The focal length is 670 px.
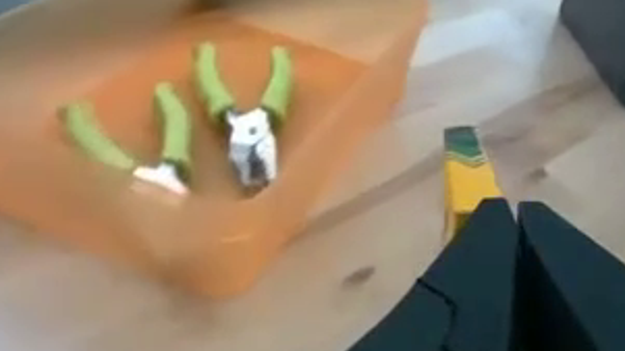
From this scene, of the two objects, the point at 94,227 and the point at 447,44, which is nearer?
the point at 94,227

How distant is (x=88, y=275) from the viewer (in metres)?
0.339

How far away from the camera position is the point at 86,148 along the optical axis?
1.235ft

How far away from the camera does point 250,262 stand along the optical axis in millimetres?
326

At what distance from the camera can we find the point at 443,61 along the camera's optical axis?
51.5cm

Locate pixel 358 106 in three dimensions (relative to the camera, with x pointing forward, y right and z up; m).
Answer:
(0.379, 0.027, 0.039)

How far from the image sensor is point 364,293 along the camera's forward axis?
33.7cm

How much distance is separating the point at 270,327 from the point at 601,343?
0.268 m

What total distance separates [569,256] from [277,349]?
0.245 metres

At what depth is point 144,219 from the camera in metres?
0.310

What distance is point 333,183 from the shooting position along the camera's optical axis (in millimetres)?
398

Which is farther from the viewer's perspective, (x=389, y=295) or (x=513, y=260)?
(x=389, y=295)

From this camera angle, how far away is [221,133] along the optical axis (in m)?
0.415

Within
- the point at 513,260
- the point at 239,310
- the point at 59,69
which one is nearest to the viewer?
the point at 513,260

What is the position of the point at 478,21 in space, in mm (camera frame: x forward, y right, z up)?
(570, 146, 135)

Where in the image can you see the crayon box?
(466, 192)

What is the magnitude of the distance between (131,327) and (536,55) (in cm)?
37.6

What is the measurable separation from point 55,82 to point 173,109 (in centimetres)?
7.7
